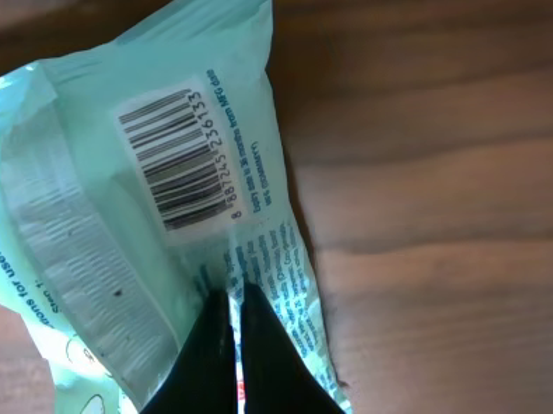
Trimming one side off the image so that the barcode is cut out, which side goes, the left or right?

Left

Dragging the packet near (146, 146) to the left in the image: toward the centre or away from the centre?

Away from the centre

